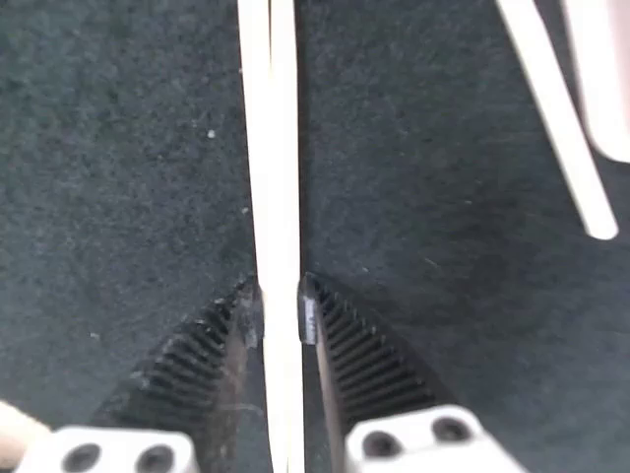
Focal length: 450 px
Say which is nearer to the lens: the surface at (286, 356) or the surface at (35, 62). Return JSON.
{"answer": "surface at (35, 62)"}
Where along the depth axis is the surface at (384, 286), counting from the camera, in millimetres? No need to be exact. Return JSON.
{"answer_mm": 138}
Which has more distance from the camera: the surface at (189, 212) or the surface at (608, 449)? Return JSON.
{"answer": "surface at (608, 449)"}
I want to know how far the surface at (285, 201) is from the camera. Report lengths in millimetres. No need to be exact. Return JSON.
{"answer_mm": 119}
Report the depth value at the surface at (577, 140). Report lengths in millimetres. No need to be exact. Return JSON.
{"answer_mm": 119}
